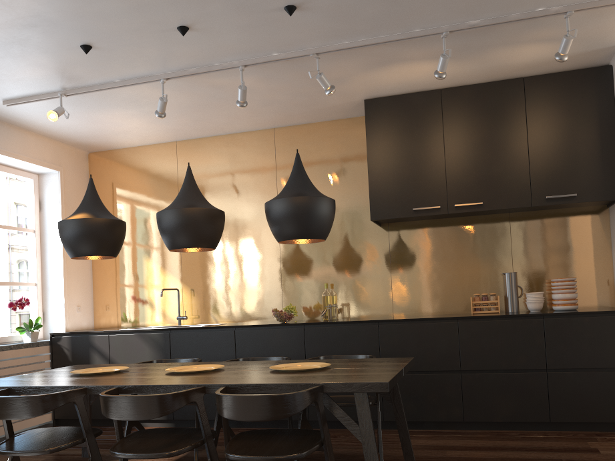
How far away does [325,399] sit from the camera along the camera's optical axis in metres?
2.78

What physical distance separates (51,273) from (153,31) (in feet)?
10.4

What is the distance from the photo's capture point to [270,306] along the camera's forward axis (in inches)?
226

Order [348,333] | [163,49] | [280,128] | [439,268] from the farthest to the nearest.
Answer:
[280,128] → [439,268] → [348,333] → [163,49]

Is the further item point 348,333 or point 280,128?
point 280,128

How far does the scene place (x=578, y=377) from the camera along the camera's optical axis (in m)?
4.27

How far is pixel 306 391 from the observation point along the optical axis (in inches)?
101

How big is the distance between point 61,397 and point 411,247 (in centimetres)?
338

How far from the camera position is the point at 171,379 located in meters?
3.13

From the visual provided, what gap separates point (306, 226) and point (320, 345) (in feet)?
6.13

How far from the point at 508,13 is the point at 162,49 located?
2.24m

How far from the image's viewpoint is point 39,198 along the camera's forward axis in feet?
19.9

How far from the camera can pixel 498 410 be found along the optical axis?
440 cm

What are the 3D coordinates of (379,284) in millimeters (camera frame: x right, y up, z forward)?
(671, -504, 5463)

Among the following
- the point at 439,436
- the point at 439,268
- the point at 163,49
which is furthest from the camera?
the point at 439,268

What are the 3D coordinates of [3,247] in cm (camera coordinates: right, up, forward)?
(-1069, -62, 2095)

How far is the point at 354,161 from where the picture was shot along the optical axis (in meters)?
5.65

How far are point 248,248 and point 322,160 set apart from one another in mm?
1124

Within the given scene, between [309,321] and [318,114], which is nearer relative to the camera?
[309,321]

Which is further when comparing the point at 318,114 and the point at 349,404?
the point at 318,114

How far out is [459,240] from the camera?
17.4ft

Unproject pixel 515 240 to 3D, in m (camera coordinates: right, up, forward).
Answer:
(1.82, -0.09, 5.17)

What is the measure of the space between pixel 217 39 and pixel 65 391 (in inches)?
93.2
